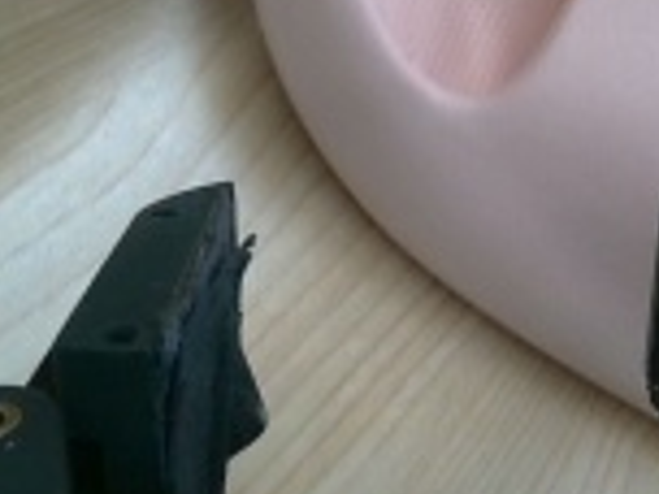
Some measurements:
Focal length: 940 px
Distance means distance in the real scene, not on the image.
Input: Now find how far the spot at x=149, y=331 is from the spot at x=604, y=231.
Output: About 9.7 cm.
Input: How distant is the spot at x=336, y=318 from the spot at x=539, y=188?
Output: About 4.7 cm.
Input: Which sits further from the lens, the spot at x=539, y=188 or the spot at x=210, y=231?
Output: The spot at x=539, y=188.
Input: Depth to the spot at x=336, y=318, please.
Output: About 17.6 cm.
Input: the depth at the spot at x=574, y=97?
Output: About 14.6 cm.
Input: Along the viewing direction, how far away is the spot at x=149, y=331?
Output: About 7.7 cm.
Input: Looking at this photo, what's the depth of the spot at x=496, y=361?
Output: About 18.5 cm.
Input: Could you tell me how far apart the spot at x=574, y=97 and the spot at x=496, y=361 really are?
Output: About 6.0 cm.
